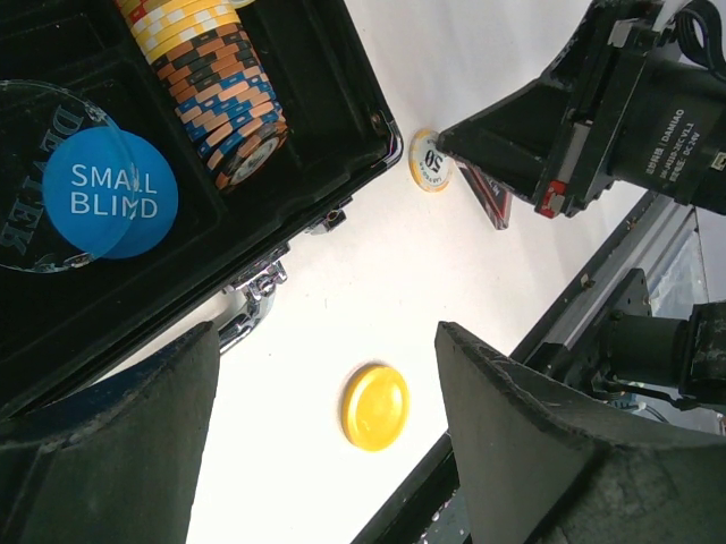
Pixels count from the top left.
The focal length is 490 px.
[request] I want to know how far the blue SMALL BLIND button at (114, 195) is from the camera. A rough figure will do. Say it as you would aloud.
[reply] eighteen centimetres
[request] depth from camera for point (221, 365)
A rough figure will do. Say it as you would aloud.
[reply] twenty-two centimetres
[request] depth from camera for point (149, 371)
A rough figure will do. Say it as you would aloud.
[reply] ten centimetres
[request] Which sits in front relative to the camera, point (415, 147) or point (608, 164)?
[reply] point (608, 164)
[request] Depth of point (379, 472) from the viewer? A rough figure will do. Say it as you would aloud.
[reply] twenty-nine centimetres
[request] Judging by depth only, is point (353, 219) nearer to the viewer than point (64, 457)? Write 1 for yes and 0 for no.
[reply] 0
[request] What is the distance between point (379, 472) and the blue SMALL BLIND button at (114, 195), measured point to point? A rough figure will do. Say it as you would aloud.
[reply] twenty-two centimetres
